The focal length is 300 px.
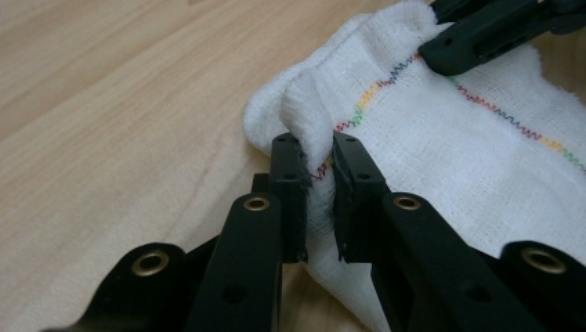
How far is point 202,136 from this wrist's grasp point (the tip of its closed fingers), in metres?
0.042

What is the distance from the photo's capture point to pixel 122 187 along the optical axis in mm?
104

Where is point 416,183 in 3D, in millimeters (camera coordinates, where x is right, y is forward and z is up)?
(40, 98, -6)

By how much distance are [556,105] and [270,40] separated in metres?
0.128

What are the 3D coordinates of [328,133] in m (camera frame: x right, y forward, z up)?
(0.011, 0.097, 0.011)

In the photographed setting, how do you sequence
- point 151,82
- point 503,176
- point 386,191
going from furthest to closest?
point 151,82 > point 503,176 > point 386,191

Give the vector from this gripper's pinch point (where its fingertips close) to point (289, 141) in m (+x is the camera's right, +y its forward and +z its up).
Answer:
(-0.006, -0.013, 0.003)

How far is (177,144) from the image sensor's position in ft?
0.374

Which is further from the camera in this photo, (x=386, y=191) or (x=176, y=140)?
(x=176, y=140)

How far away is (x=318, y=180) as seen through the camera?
0.303 feet

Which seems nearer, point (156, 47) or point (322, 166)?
point (322, 166)

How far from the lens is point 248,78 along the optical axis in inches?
5.18

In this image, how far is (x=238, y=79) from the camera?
13.1 centimetres

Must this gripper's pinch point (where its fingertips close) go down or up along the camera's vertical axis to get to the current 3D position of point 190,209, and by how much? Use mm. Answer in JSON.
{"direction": "down", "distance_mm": 20}

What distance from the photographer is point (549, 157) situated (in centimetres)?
10.8

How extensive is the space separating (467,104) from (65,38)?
172 millimetres

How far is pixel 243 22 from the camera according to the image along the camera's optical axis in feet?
0.478

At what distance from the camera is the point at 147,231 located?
0.325 feet

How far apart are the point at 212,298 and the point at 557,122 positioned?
146 mm

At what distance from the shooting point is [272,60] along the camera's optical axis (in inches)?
5.43

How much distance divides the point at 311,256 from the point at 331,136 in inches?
1.51

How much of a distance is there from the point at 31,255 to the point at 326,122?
0.101 metres

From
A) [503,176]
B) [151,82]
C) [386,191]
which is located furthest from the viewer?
[151,82]

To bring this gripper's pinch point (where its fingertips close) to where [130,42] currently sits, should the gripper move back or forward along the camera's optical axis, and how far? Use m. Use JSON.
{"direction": "forward", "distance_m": 0.025}

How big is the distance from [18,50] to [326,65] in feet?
0.418

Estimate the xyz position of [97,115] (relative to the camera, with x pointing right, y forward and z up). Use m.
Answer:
(-0.076, 0.115, 0.020)

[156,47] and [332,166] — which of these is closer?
[332,166]
